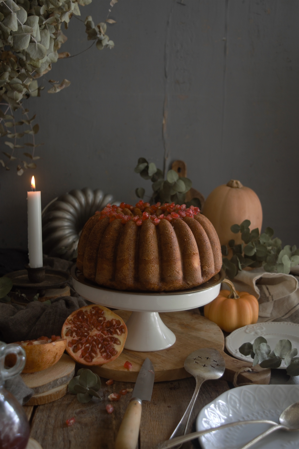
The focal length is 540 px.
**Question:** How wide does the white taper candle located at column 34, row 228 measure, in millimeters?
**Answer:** 23 millimeters

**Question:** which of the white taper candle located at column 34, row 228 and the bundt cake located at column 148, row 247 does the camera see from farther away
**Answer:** The white taper candle

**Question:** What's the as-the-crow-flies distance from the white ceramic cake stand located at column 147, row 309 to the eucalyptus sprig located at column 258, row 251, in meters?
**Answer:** 0.396 meters

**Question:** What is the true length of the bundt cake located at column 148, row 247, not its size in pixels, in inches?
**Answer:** 8.6 inches

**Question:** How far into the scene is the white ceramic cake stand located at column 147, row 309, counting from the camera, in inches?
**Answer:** 31.4 inches

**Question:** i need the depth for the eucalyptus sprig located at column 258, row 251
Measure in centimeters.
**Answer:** 111.3 centimeters

